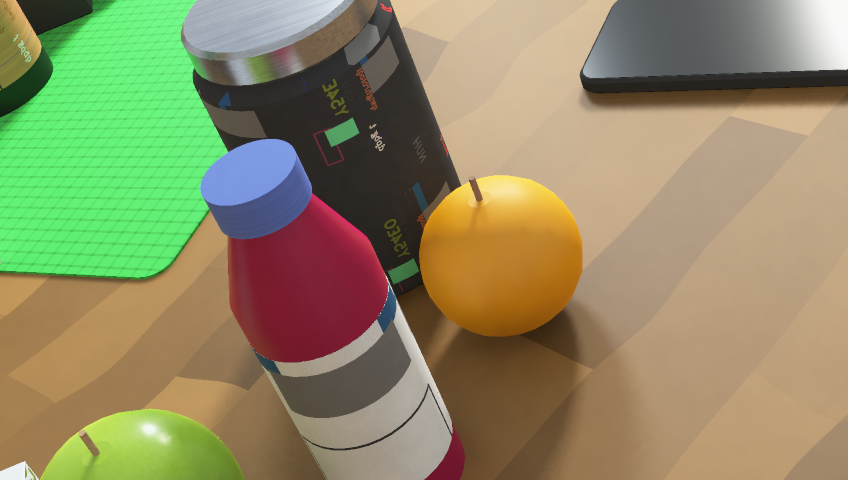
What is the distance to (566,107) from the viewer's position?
0.61m

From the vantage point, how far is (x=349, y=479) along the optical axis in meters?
0.45

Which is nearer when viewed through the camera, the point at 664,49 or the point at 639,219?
the point at 639,219

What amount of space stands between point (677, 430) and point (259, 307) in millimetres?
149

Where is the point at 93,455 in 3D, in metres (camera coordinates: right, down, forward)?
(-0.106, 0.069, 0.432)

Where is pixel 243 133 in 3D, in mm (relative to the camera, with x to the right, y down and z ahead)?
(-66, -39, 497)

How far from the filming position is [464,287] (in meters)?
0.48

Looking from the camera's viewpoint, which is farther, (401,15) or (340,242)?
(401,15)

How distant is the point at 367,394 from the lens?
422mm

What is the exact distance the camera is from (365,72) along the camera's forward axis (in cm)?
48.7

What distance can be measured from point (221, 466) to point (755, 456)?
17.3cm

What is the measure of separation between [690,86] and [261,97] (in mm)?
204

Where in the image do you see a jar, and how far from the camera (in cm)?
(330, 109), 48.6 cm

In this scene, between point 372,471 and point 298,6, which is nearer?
point 372,471

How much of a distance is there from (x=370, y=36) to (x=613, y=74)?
0.15 metres

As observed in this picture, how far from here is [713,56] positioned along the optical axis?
59.0cm

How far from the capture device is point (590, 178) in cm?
56.7

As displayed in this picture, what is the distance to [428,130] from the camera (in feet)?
1.72
